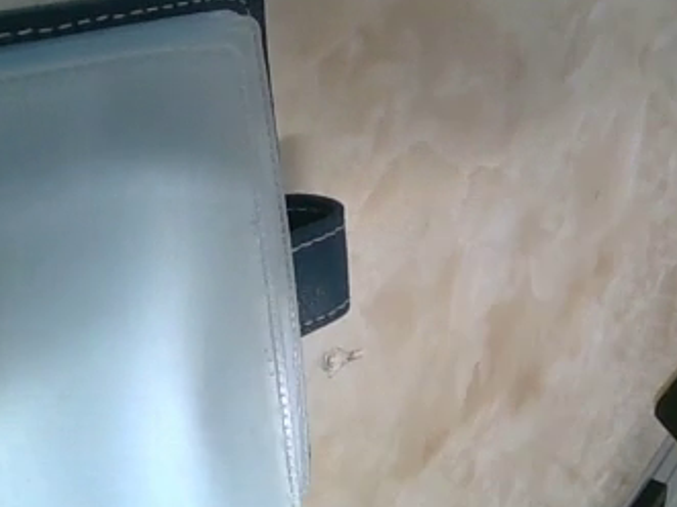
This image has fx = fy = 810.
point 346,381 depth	7.6 inches
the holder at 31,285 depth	4.3 inches
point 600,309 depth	12.9 inches
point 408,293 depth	8.1 inches
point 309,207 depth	5.9 inches
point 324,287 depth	6.0 inches
